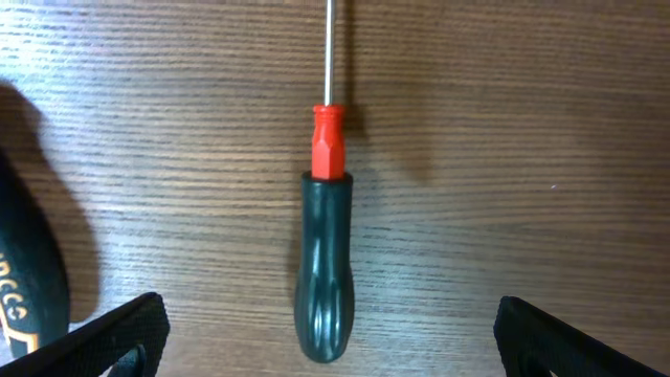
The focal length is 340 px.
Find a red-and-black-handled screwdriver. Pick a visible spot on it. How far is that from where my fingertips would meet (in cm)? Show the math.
Where the fingertips would meet: at (331, 312), depth ≈ 9.5 cm
Red-and-black-handled screwdriver: at (325, 289), depth ≈ 12.0 cm
Ahead = object depth - fingertip depth = 12.0 - 9.5 = 2.5 cm
Right of the fingertips ≈ -0.2 cm
Down from the fingertips ≈ 0.1 cm
Straight-line distance = √(ahead² + right² + down²) = √(2.5² + (-0.2)² + 0.1²) = 2.5 cm
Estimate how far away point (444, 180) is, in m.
0.130
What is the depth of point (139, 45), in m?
0.110
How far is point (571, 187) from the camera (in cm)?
13.3
